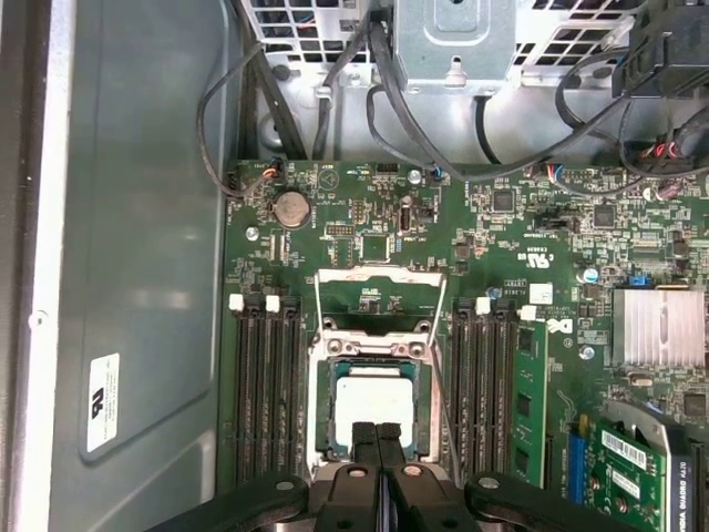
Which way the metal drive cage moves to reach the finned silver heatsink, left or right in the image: right.
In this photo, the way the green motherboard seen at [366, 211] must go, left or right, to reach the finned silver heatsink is right.
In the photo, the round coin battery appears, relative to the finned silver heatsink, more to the left.
